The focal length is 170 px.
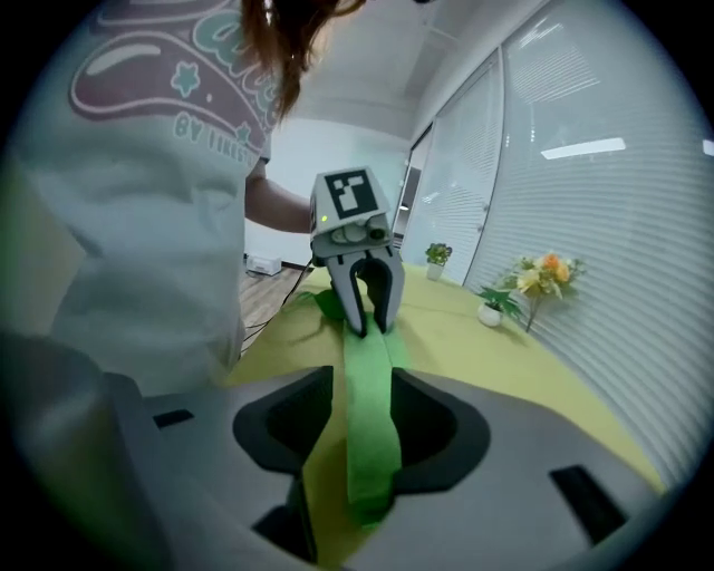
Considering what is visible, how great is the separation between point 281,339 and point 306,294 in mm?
122

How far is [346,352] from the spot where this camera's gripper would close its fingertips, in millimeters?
68

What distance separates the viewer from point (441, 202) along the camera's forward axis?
1.036 metres

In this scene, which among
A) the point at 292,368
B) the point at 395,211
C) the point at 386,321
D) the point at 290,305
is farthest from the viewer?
the point at 395,211

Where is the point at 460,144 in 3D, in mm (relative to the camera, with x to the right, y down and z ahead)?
(673, -957, 827)

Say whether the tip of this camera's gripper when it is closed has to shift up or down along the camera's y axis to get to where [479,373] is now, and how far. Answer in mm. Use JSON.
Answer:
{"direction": "down", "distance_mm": 64}

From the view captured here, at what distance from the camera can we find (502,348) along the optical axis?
0.828ft

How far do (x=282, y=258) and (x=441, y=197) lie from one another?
2382 millimetres

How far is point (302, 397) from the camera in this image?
0.240 ft

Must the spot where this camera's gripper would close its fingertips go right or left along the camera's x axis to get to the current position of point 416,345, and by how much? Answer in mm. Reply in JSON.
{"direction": "right", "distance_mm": 87}

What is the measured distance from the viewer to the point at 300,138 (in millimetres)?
2061

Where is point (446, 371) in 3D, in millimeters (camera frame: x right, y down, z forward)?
(106, 105, 180)

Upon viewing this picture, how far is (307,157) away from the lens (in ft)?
7.112

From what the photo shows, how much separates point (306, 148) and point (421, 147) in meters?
1.719

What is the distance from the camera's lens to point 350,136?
207.1 centimetres

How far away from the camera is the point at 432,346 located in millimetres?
227

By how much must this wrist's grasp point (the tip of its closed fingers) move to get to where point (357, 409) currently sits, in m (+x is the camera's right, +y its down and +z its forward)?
(0.005, 0.042, 0.006)

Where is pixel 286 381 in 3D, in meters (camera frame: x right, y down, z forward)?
(-0.040, 0.051, 0.079)

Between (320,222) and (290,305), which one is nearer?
(320,222)

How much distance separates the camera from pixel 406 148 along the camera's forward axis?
2.119m

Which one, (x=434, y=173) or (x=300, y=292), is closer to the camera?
(x=300, y=292)

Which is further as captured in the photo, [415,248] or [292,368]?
[415,248]

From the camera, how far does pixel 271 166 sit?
7.073 ft

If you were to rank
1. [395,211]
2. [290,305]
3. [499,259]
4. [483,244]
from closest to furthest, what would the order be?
1. [290,305]
2. [499,259]
3. [483,244]
4. [395,211]

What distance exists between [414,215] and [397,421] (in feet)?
5.635

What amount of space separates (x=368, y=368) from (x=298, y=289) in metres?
0.210

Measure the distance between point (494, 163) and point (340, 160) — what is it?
2.324 meters
